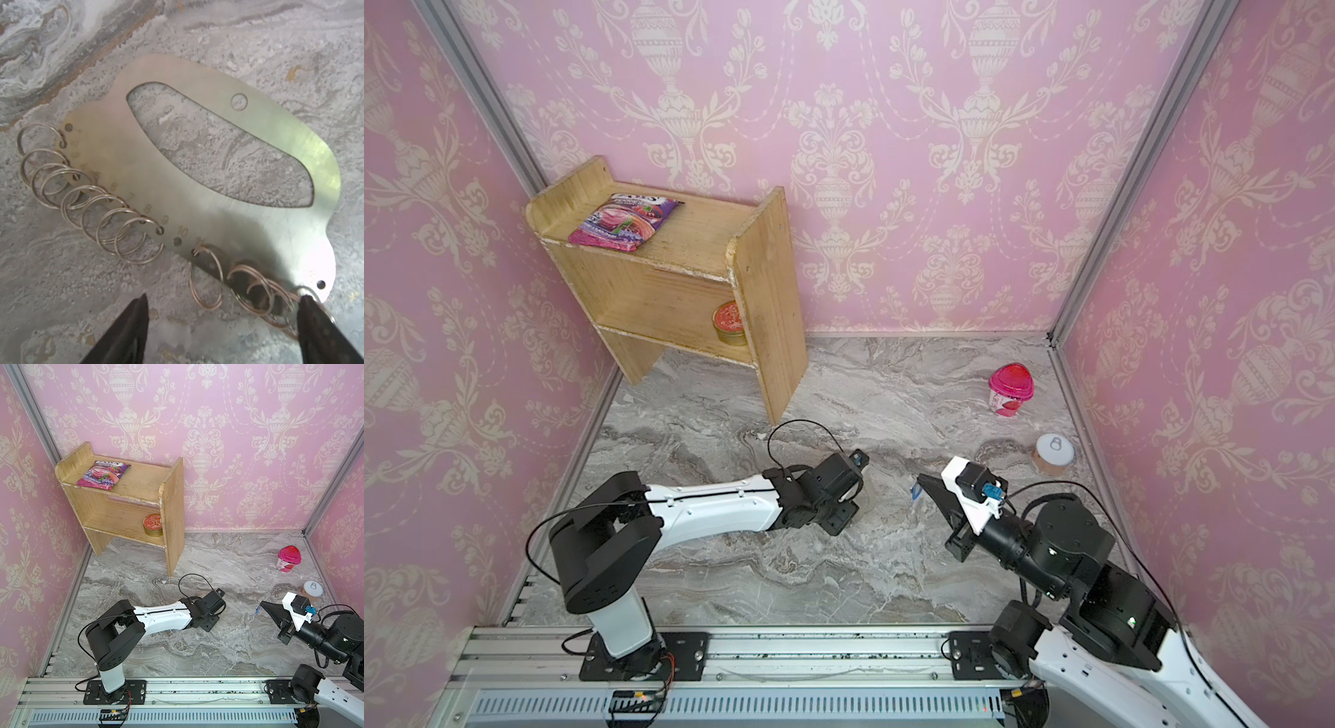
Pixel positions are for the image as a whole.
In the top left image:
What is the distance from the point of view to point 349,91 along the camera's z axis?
105 mm

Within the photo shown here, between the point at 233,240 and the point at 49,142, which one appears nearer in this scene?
the point at 233,240

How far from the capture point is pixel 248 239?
11.8cm

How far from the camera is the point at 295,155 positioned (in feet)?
0.367

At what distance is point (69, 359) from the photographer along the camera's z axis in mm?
145

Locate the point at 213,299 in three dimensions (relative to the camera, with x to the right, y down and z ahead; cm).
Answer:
(1.6, 5.3, 12.5)

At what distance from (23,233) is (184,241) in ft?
0.289

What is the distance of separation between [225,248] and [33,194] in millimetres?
105

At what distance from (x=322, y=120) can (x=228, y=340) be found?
0.357 ft

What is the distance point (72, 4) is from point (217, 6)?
80mm

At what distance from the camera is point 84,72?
141mm

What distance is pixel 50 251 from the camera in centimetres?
14.7

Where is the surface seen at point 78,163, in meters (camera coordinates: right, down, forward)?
(-0.052, -0.010, 0.141)

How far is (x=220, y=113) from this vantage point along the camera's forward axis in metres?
0.121

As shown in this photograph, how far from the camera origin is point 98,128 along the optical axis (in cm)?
13.7

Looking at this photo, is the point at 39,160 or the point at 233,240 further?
the point at 39,160

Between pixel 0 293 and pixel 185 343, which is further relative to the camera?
pixel 0 293

